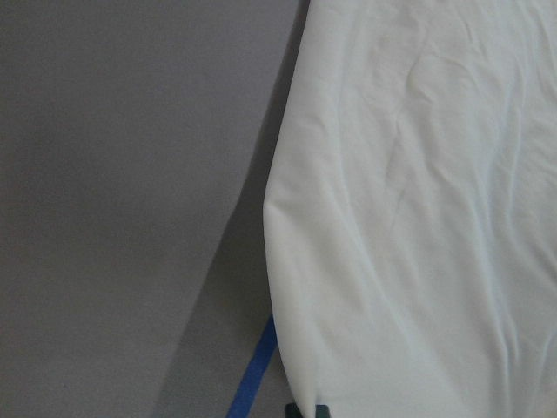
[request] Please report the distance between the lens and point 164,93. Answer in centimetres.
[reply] About 18 centimetres.
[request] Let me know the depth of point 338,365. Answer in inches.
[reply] About 7 inches.
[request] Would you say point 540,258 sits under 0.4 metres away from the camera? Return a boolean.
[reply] True
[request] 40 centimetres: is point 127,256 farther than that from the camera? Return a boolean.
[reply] False
